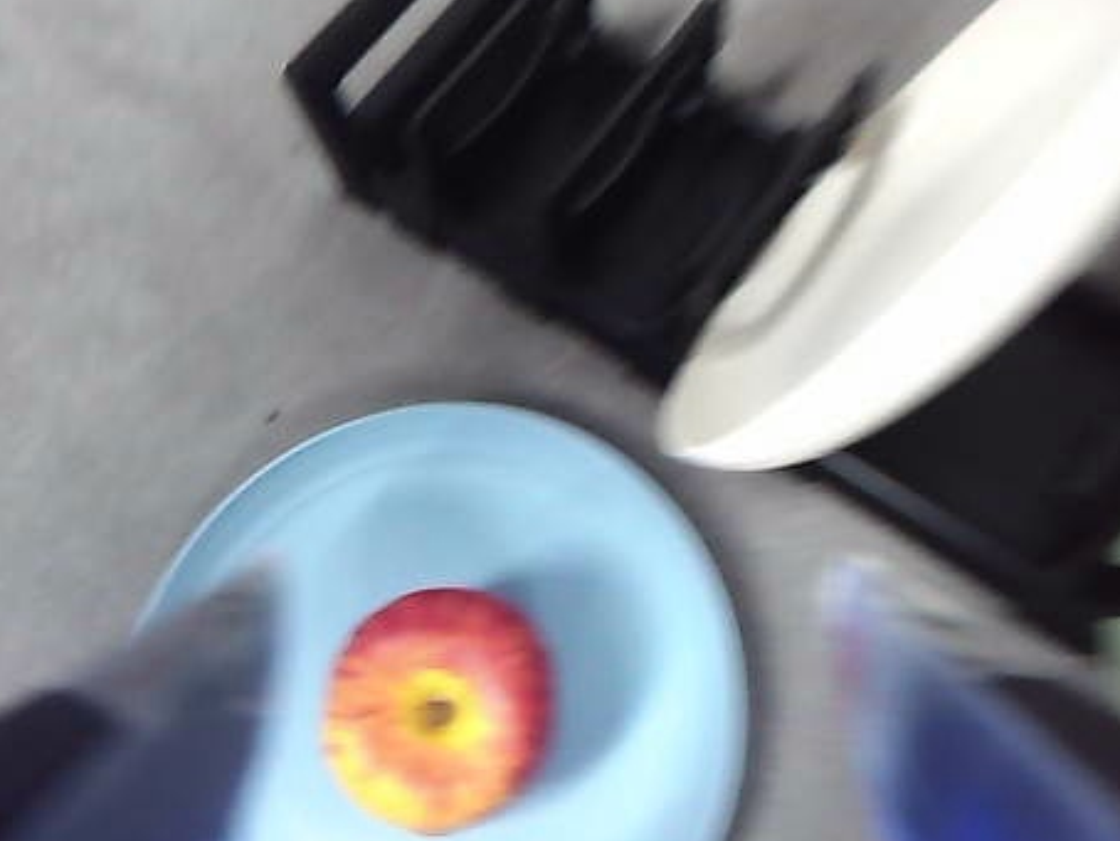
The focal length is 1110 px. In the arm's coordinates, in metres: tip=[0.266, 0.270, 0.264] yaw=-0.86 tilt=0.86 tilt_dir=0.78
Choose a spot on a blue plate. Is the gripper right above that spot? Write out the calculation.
Blue plate: pixel (632, 600)
Spot straight below the gripper: (616, 821)
Error right in the image ≈ 0.006 m
Error up in the image ≈ 0.069 m
Image right, in the arm's axes = (cos(yaw), sin(yaw)) = (cos(-0.86), sin(-0.86)) = (0.652, -0.758)
Image up, in the arm's axes = (-sin(yaw), cos(yaw)) = (0.758, 0.652)
Move = error right * image right + error up * image up = 0.006 * (0.652, -0.758) + 0.069 * (0.758, 0.652) = (0.056, 0.040) m
Goal = tip + move = (0.266, 0.270) + (0.056, 0.040) = (0.322, 0.310) m
Distance to move = sqrt(0.056^2 + 0.040^2) = 0.069 m
Lined up (within 0.02 m)? 0.069 >= 0.02, so no
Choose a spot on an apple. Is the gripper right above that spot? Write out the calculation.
Apple: pixel (435, 709)
Spot straight below the gripper: (616, 821)
Error right in the image ≈ -0.049 m
Error up in the image ≈ 0.023 m
Image right, in the arm's axes = (cos(yaw), sin(yaw)) = (cos(-0.86), sin(-0.86)) = (0.652, -0.758)
Image up, in the arm's axes = (-sin(yaw), cos(yaw)) = (0.758, 0.652)
Move = error right * image right + error up * image up = -0.049 * (0.652, -0.758) + 0.023 * (0.758, 0.652) = (-0.015, 0.052) m
Goal = tip + move = (0.266, 0.270) + (-0.015, 0.052) = (0.251, 0.322) m
Distance to move = sqrt((-0.015)^2 + 0.052^2) = 0.054 m
Lined up (within 0.02 m)? 0.054 >= 0.02, so no
